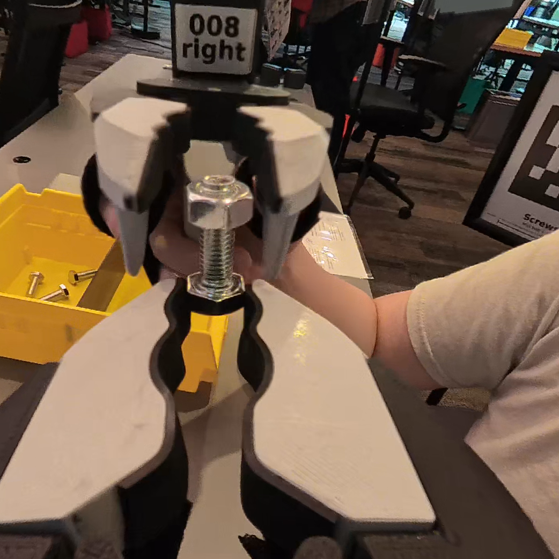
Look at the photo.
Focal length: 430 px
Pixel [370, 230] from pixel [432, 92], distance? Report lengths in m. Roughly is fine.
Just about 0.74 m.

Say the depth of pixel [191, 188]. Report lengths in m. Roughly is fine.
That's 0.11 m.

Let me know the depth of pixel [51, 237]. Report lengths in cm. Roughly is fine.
About 55 cm.

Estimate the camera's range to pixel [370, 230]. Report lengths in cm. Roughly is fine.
The camera is 248 cm from pixel [370, 230].

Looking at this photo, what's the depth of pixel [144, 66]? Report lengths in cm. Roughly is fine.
Roughly 166 cm from the viewpoint.

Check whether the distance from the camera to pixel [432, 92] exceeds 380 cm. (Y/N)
N

